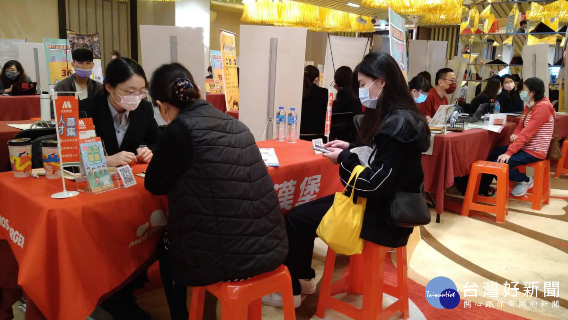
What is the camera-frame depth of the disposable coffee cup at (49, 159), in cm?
177.3
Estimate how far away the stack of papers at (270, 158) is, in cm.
242.8
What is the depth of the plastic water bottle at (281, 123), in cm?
304.5
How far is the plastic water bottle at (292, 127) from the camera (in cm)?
300.2
